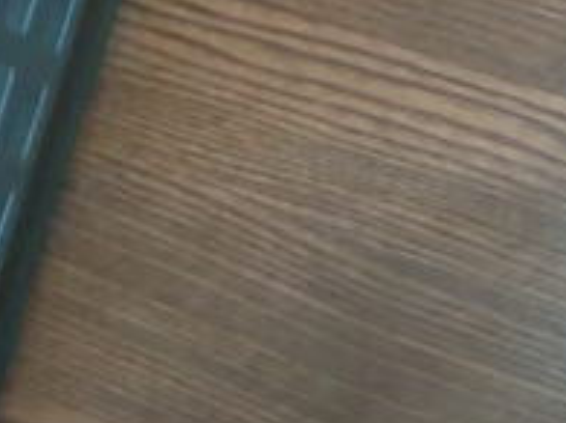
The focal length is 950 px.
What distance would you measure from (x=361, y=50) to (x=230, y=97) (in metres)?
0.051

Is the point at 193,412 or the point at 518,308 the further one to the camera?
the point at 193,412

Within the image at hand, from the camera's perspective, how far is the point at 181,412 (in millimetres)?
348

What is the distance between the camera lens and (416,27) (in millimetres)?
338

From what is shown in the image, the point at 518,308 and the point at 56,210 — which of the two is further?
the point at 56,210

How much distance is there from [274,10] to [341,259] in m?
0.096

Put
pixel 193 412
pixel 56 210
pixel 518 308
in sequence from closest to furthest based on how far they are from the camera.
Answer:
1. pixel 518 308
2. pixel 193 412
3. pixel 56 210

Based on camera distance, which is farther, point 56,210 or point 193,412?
point 56,210

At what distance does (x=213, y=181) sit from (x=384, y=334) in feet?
0.277

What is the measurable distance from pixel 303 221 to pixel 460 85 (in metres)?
0.074

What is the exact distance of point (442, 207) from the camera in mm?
327

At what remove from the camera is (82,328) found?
36.5cm

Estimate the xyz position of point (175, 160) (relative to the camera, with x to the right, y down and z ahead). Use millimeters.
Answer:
(-37, -18, 361)

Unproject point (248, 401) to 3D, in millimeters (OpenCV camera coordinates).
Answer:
(-11, 67, 341)

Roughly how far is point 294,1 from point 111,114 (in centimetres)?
8.0

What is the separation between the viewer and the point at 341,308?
0.334 meters

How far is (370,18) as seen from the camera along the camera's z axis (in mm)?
344

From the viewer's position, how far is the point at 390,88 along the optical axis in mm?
338

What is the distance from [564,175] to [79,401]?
0.627 feet

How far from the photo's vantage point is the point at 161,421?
0.351m

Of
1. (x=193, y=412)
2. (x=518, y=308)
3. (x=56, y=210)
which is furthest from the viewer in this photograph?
(x=56, y=210)

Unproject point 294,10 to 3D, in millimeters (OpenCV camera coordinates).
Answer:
(6, -74, 354)

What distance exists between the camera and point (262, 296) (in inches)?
13.55
